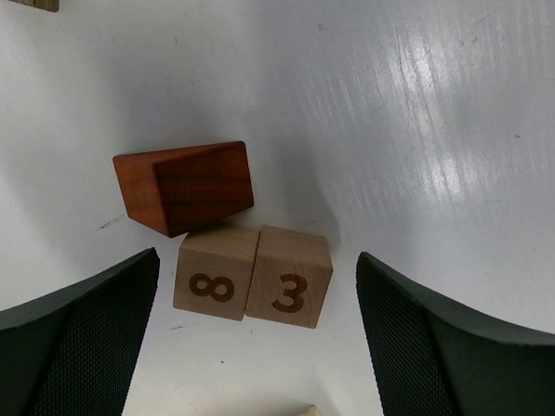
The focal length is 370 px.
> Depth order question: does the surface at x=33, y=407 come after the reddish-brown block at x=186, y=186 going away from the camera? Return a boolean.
false
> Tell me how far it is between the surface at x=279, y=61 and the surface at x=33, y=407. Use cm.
13.0 centimeters
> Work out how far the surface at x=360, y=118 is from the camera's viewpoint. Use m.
0.148 meters
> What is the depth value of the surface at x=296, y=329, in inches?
7.3 inches
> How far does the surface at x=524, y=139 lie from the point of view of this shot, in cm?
14.9 centimeters
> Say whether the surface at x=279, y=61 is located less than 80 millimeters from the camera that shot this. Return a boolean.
false
